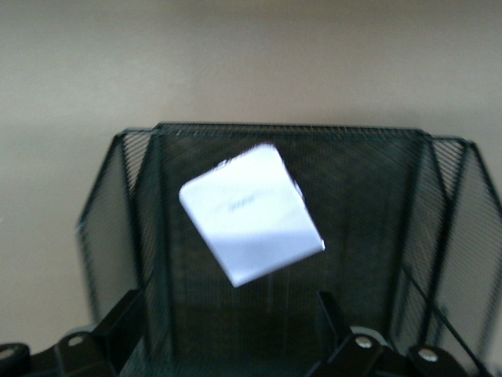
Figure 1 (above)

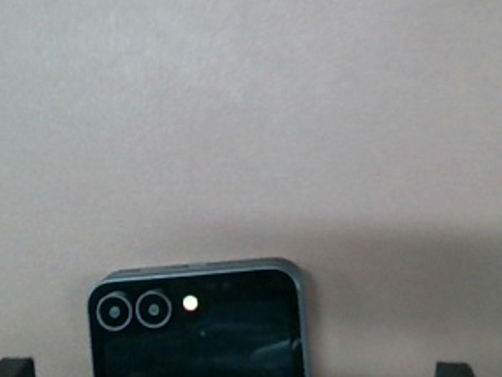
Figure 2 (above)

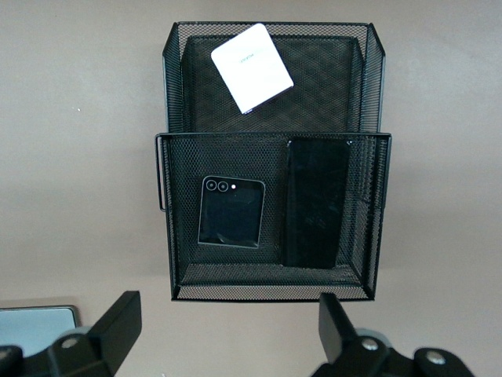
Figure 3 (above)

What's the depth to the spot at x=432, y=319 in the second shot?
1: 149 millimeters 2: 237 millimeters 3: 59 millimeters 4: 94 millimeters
2

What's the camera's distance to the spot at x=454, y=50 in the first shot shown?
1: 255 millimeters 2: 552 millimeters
1

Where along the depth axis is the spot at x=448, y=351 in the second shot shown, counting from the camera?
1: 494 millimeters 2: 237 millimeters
2

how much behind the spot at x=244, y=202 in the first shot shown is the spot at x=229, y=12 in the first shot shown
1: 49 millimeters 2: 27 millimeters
1

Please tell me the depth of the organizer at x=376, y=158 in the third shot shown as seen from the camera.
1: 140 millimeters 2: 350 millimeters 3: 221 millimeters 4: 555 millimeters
2

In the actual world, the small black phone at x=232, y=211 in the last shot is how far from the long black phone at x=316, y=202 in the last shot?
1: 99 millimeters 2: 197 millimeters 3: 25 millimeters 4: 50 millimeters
1

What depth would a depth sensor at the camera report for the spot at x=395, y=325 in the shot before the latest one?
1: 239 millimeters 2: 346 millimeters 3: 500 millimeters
1

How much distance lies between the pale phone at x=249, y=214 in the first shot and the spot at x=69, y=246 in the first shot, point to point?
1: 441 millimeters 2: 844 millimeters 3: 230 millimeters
3

